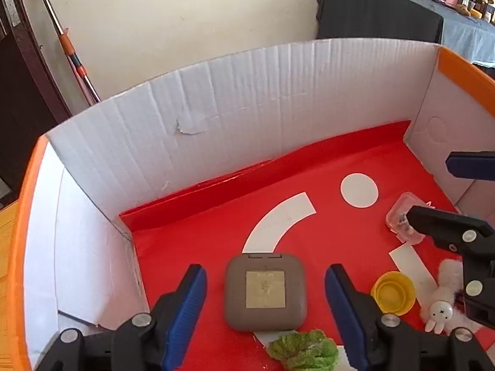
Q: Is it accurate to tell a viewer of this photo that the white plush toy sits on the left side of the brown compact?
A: No.
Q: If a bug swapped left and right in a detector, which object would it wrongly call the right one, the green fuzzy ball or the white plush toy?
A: The green fuzzy ball.
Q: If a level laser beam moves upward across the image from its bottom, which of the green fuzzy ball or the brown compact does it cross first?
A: The green fuzzy ball.
